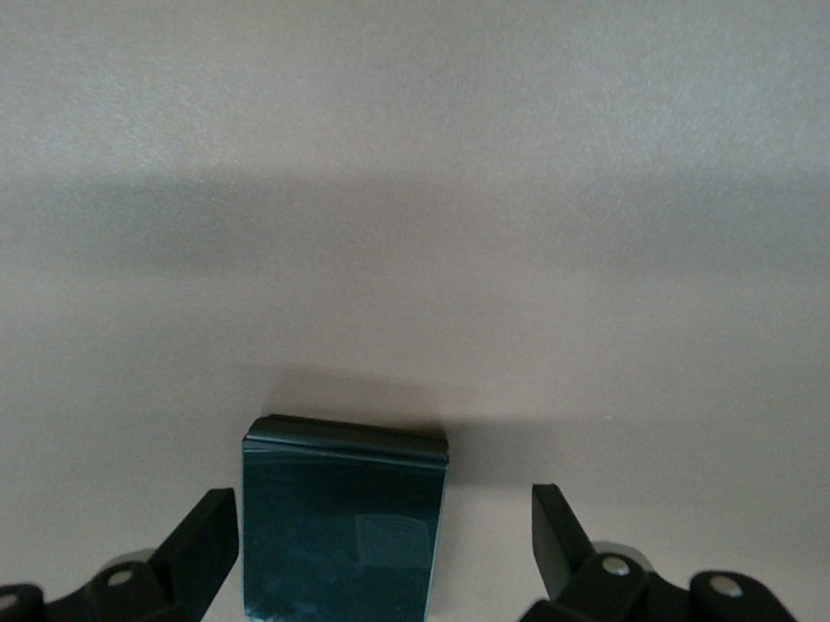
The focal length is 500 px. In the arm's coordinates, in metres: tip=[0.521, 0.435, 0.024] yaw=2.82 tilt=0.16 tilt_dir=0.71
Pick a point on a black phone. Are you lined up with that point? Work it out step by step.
Black phone: at (343, 533)
Where the gripper would land: (387, 484)
Error right in the picture ≈ -0.017 m
Error up in the picture ≈ -0.022 m
Picture right, in the arm's axes = (cos(yaw), sin(yaw)) = (cos(2.82), sin(2.82)) = (-0.949, 0.316)
Picture up, in the arm's axes = (-sin(yaw), cos(yaw)) = (-0.316, -0.949)
Move = error right × picture right + error up × picture up = -0.017 × (-0.949, 0.316) + (-0.022) × (-0.316, -0.949) = (0.023, 0.016) m
Target = tip + move = (0.521, 0.435) + (0.023, 0.016) = (0.544, 0.451) m
Length of the move = √(0.023² + 0.016²) = 0.028 m
Lined up (within 0.02 m)? 0.028 ≥ 0.02, so no
